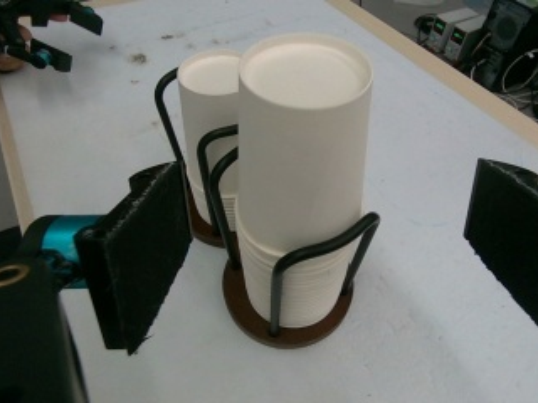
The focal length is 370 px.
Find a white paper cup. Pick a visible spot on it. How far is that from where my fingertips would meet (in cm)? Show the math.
Where the fingertips would meet: pixel (327, 222), depth ≈ 11.2 cm
White paper cup: pixel (305, 71), depth ≈ 14.8 cm
Forward = object depth - fingertip depth = 14.8 - 11.2 = 3.6 cm
Right of the fingertips ≈ -0.6 cm
Down from the fingertips ≈ -5.9 cm
Total distance = √(forward² + right² + down²) = √(3.6² + (-0.6)² + (-5.9)²) = 6.9 cm
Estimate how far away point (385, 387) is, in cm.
26.3
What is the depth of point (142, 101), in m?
0.45
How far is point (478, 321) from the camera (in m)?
0.29
